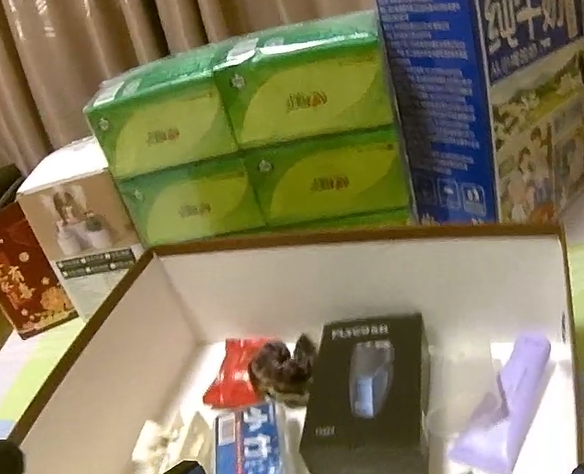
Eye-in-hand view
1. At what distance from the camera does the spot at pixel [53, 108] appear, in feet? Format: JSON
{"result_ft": 5}
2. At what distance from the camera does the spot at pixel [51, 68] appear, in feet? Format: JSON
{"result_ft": 4}
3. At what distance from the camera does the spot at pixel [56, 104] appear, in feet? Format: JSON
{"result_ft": 5}
